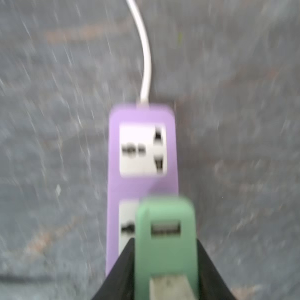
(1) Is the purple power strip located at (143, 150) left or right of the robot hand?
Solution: Left!
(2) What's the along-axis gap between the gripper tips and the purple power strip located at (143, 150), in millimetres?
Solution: 44 millimetres in the pointing direction.
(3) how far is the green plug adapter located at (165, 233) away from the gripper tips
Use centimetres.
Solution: About 3.5 centimetres.
